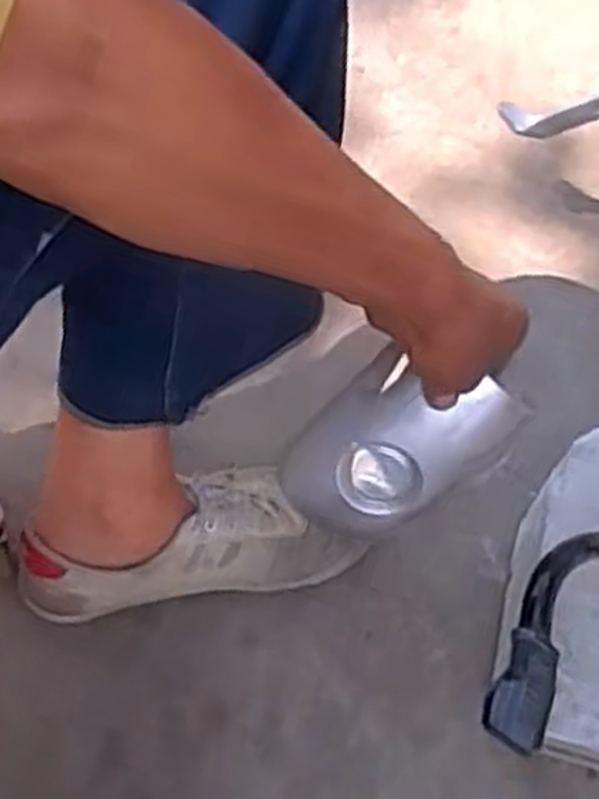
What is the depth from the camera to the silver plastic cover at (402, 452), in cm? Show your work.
Edges: (335, 531), (490, 377)
Physical size across the view ~ 14.8 cm
Size in pixels = sqrt((490 - 335)**2 + (531 - 377)**2) = 218 px
Focal length ~ 1010 px
Distance = focal length * physical size / size in pixels = 1010 * 14.8 / 218 = 68.6 cm
